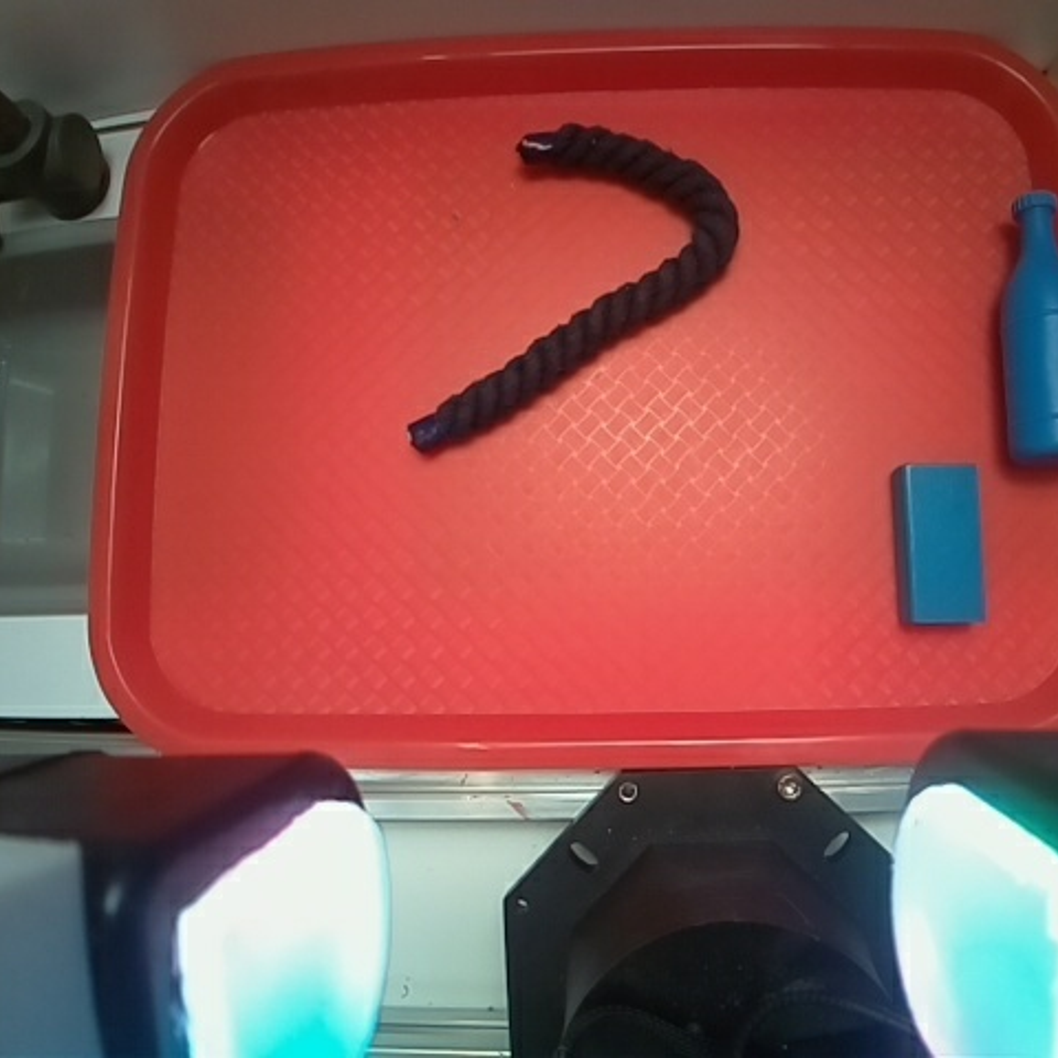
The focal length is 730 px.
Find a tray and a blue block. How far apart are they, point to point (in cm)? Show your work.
Tray: at (600, 726), depth ≈ 28.5 cm
Blue block: at (937, 545), depth ≈ 28.7 cm
Gap across the image ≈ 15.2 cm
Depth gap = 28.7 - 28.5 = 0.2 cm
Total distance = sqrt(gap across the image^2 + depth gap^2) = sqrt(15.2^2 + 0.2^2) = 15.2 cm
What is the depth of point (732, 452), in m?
0.305
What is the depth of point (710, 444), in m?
0.305
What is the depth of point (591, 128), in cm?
30.3
